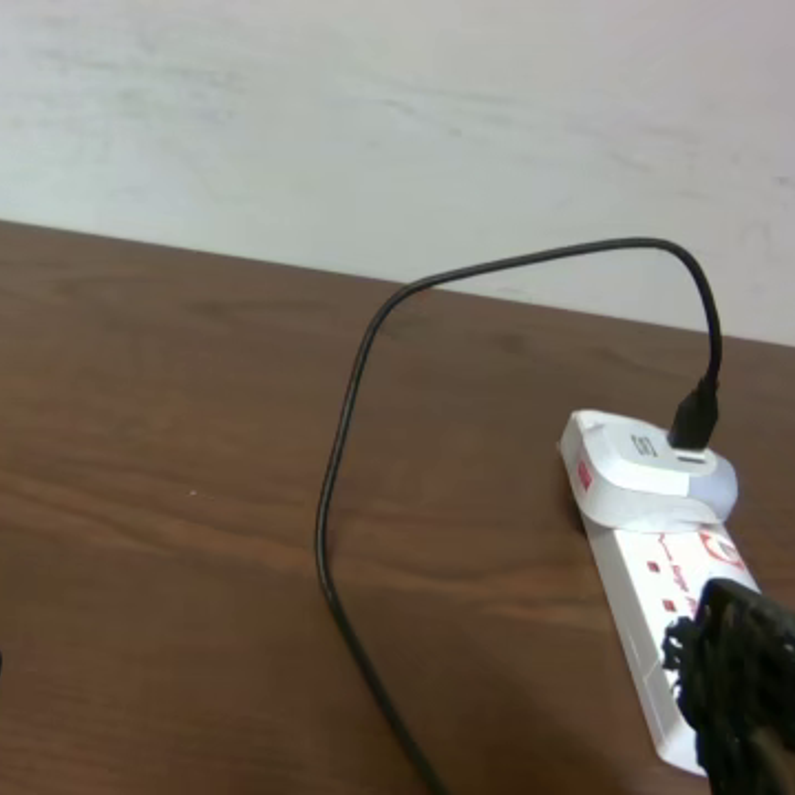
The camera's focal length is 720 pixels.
You're trying to reach the white adapter at 656,493. Move left or right? Right.
How far ahead of the fingertips is the white adapter at 656,493, measured along the gripper's pointing direction, in metres? About 0.210 m.
